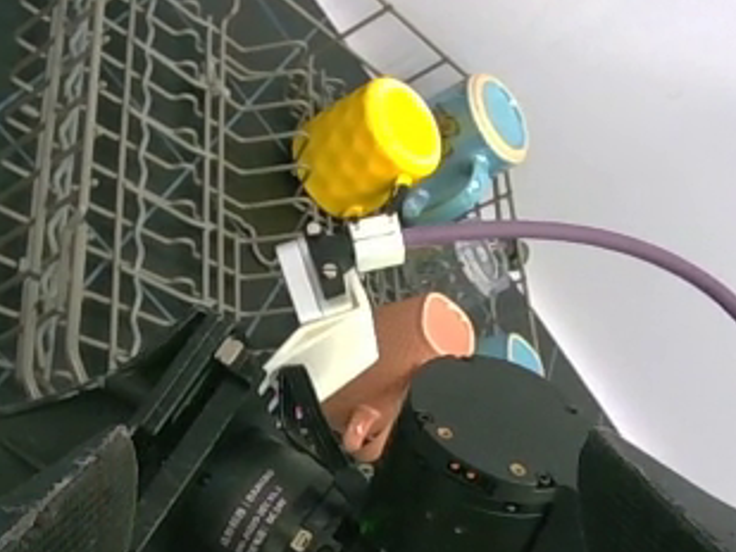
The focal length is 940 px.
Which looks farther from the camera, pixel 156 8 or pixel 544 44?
pixel 544 44

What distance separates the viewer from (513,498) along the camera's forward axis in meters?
0.247

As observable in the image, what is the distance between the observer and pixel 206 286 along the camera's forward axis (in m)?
0.608

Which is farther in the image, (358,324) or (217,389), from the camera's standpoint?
(358,324)

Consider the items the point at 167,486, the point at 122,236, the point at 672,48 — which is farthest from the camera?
the point at 672,48

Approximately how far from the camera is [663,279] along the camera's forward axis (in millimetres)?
965

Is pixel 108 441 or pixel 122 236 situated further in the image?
pixel 122 236

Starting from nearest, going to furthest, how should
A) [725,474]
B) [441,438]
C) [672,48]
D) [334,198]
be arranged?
[441,438], [334,198], [672,48], [725,474]

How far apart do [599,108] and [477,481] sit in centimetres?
69.5

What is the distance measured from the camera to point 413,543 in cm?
26.4

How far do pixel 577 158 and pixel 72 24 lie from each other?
1.783ft

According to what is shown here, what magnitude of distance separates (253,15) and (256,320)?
0.929 feet

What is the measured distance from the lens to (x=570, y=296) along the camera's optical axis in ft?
3.304

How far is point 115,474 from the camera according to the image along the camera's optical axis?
13.9cm

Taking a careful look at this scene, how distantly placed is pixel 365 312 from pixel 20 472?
135 mm

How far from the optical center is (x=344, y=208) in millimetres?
735

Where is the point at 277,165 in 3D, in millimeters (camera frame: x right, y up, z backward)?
(-69, 84, -730)

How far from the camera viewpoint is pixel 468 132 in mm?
770

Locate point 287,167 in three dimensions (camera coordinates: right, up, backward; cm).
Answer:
(-6.2, 8.2, -72.6)

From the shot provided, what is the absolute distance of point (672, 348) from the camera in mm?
1010

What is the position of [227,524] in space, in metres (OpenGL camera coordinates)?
(-0.046, -0.081, -0.299)

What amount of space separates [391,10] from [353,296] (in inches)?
22.77

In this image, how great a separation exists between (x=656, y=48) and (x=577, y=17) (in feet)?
0.244
